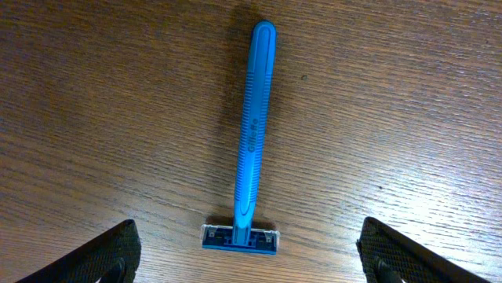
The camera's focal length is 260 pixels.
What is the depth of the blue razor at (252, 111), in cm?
12.6
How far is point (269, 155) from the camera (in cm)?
12.9
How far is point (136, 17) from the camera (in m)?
0.107
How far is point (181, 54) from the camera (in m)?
0.112
